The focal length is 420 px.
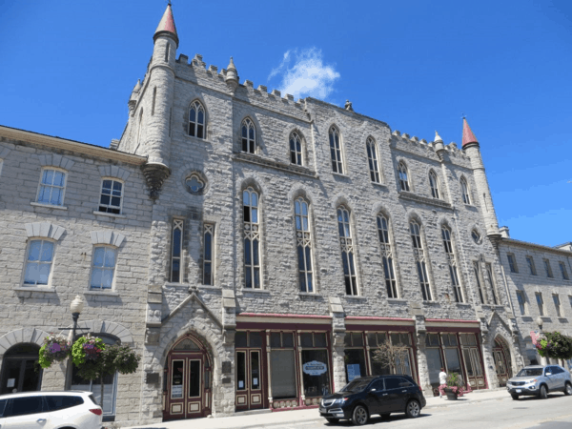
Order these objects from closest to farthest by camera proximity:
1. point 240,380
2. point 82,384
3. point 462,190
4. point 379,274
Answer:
point 82,384, point 240,380, point 379,274, point 462,190

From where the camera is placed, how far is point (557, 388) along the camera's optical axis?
800 inches

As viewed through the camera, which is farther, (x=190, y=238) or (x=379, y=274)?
(x=379, y=274)

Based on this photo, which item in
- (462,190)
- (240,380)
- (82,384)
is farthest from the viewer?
(462,190)

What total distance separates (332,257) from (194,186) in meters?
8.42

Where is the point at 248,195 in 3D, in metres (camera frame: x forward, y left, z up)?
(22.23, 1.98, 0.98)

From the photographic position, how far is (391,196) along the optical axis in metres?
27.8

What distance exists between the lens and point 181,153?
20.7 meters

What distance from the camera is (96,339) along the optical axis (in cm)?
1357

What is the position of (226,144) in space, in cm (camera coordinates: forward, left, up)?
(2230, 315, 370)

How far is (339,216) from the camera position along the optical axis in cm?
2508

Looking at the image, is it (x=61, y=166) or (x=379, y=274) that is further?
(x=379, y=274)

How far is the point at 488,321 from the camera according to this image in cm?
2812

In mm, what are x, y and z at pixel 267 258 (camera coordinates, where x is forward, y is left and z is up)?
(21219, 934, -2228)

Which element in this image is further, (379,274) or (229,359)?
(379,274)

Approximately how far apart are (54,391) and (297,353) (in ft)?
39.4

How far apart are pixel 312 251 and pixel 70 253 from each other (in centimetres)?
1182

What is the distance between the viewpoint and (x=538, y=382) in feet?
64.0

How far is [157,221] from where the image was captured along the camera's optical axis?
61.8 feet

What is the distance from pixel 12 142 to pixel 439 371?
24.7 m

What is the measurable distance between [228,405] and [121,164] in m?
11.5

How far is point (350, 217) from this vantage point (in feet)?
83.4

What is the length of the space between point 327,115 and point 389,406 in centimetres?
1805
